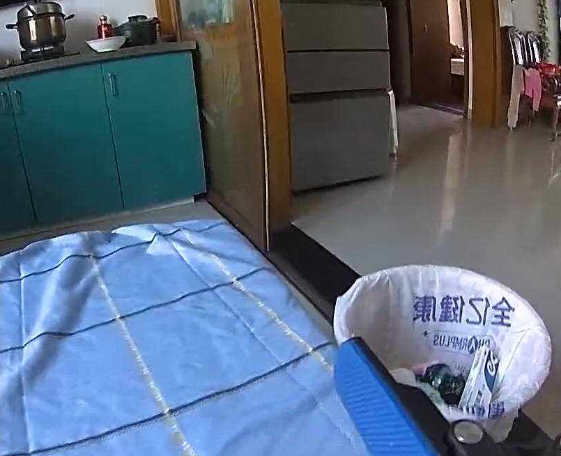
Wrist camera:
Estimate the camera's range to the teal cabinet doors at [65, 143]. Roughly is fine.
Answer: 6 feet
What distance is there between the teal cabinet doors at [65, 143] and point [510, 378]? Roughly is fine.
Answer: 6 feet
Is point [406, 123] more in the foreground than point [335, 56]?
Answer: no
Depth reading at point [14, 56]? Roughly is fine.
Answer: 6 feet
